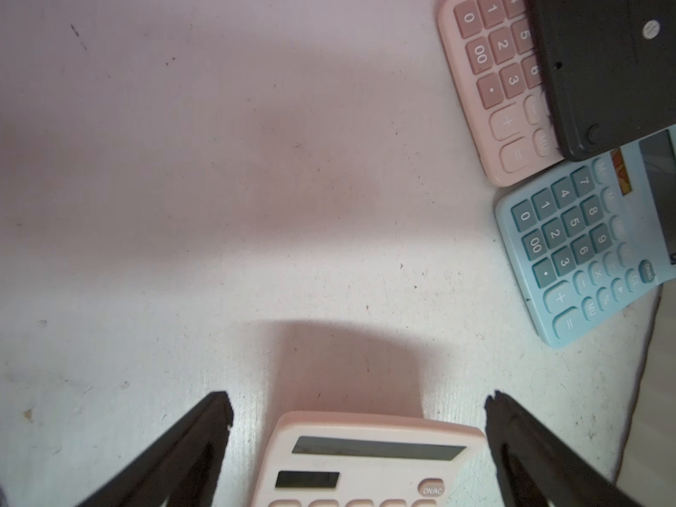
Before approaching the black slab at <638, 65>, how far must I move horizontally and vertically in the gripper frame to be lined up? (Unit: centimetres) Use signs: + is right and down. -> 17.5, -10.4
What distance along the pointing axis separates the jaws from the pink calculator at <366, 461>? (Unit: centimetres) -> 3.1
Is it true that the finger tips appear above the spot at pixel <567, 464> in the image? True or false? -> True
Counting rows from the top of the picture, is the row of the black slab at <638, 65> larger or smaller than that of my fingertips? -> Smaller
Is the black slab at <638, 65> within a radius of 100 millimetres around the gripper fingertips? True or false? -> False
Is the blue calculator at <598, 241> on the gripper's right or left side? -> right
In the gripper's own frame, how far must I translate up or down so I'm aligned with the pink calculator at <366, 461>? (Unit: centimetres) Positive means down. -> 8.6
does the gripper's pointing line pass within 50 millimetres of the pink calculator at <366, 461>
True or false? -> False
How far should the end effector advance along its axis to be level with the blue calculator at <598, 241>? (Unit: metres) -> 0.125
